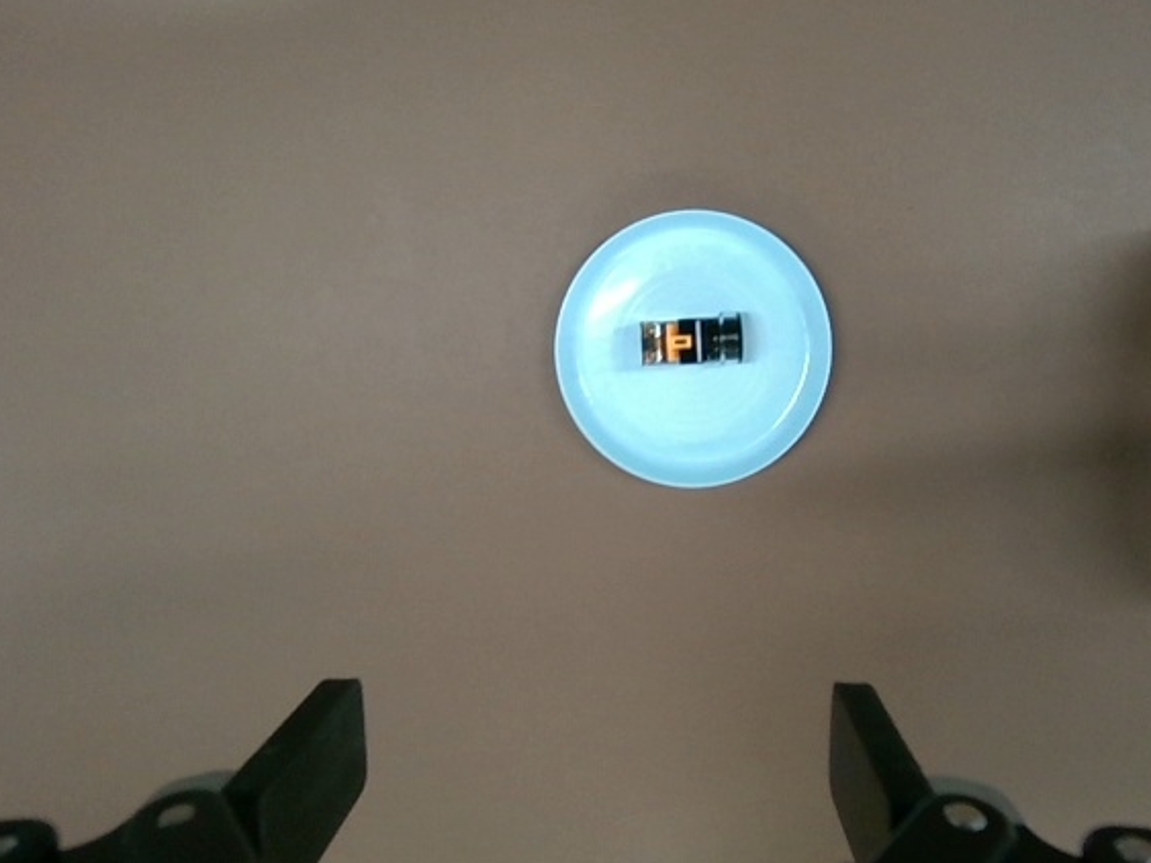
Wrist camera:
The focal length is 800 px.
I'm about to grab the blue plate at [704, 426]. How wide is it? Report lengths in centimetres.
18.6

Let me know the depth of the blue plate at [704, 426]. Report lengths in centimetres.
54.9

